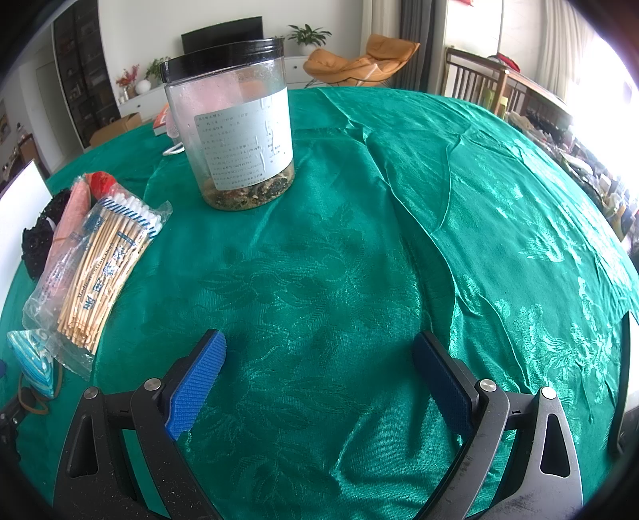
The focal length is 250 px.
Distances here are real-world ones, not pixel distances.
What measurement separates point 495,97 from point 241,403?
84.47 inches

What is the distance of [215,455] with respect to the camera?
0.081 metres

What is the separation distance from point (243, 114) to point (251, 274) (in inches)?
3.78

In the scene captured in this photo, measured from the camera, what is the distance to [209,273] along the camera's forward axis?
0.466 feet

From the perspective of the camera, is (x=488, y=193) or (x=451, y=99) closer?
(x=488, y=193)

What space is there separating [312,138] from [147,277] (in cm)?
21.0

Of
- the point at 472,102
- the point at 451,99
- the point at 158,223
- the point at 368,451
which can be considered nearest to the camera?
the point at 368,451

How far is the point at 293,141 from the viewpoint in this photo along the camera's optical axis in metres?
0.241

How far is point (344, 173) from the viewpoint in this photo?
20.0cm

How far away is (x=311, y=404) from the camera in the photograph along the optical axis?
0.098 m

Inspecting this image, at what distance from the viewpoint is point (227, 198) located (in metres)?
0.168

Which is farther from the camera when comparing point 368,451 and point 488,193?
point 488,193

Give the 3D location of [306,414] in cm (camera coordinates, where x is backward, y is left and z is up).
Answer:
(-9.5, 0.4, -6.6)

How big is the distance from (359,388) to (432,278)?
74mm

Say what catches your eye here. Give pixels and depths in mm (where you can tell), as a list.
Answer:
- jar (236,128): 126 mm
- pouch (34,360)
- pink packet (69,223)
- lace (38,236)
- swabs (104,260): 122 mm

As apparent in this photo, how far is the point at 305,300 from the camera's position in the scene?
0.428 ft

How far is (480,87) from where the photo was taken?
4.173 feet

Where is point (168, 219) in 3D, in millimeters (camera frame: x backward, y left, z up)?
(-171, 120, 37)
